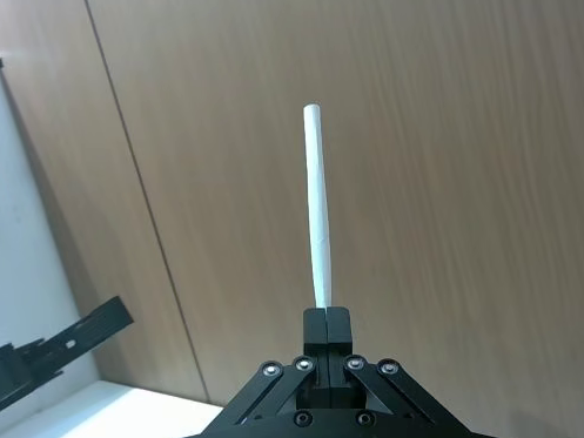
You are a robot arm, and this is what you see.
### So which is further, pixel (42, 369) or pixel (74, 148)? Reply in plain English.
As for pixel (42, 369) and pixel (74, 148), the farther away is pixel (74, 148).

### Depth reading at pixel (313, 128)? Measure in mm. Reply in plain English.
The camera sees pixel (313, 128) at a depth of 198mm.

### How far does pixel (42, 369) sit from pixel (86, 334)? Measure in mm. Reply in plain English.
From pixel (86, 334) to pixel (42, 369) it is 32mm.

### Depth reading at pixel (435, 95)? Measure in mm. Reply in plain English.
Pixel (435, 95) lies at roughly 386mm from the camera.

